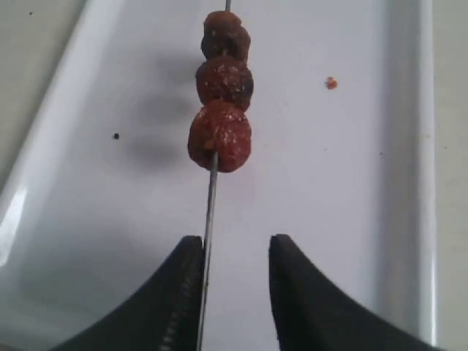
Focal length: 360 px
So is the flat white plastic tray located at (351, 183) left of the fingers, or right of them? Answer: right
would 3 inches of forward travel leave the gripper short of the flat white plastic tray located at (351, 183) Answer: no
